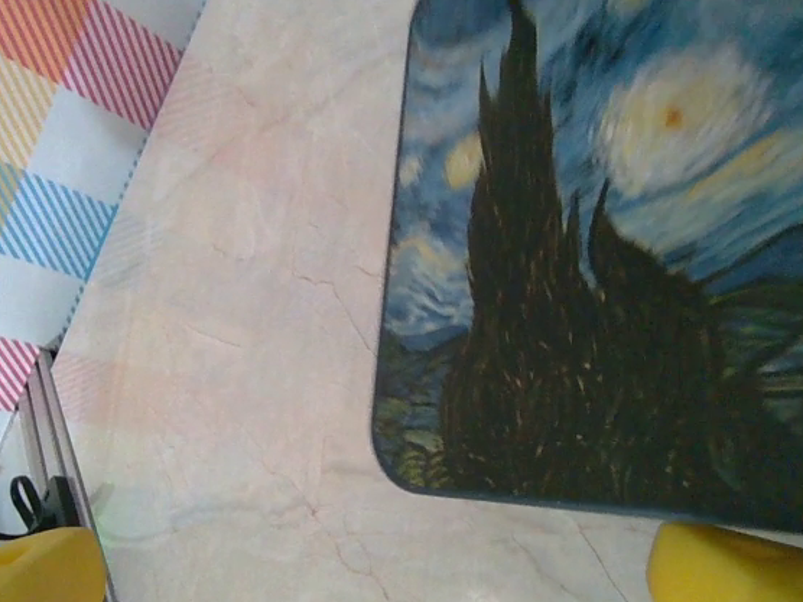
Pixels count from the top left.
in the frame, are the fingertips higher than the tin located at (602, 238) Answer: No
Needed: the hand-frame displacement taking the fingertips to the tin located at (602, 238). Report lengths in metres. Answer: Right by 0.037 m; up by 0.047 m; forward by 0.021 m
